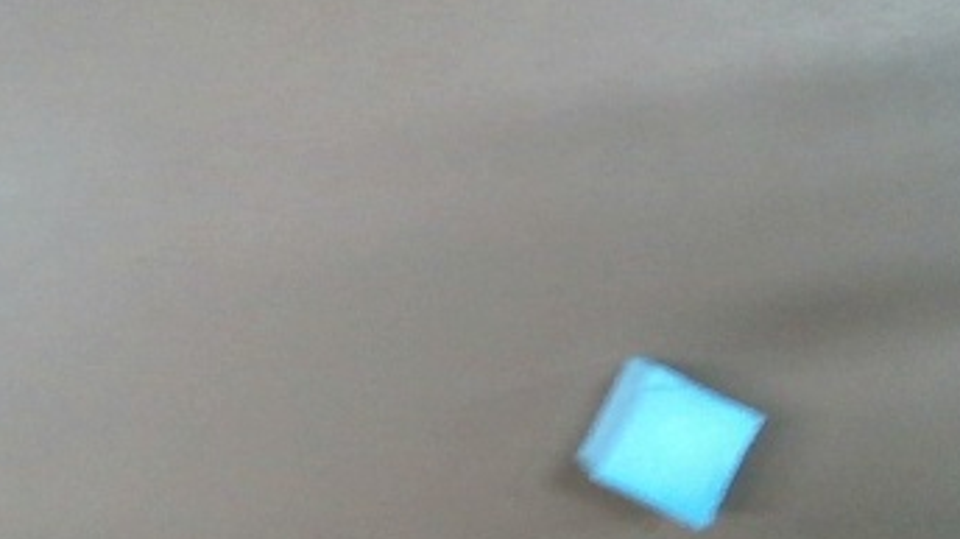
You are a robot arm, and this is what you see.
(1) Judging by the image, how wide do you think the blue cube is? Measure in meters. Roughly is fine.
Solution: Something like 0.08 metres.
